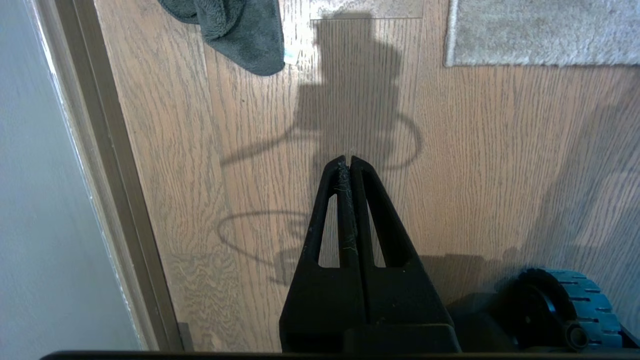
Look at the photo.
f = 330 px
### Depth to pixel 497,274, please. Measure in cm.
Around 51.4 centimeters.

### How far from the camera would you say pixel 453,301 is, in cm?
Maybe 53.7 centimeters.

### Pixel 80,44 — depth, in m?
0.350 meters.

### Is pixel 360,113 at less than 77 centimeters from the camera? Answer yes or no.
Yes.

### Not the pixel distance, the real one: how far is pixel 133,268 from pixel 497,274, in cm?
Around 54.3 centimeters, point to point.

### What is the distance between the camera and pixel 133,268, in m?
Roughly 0.452 meters.

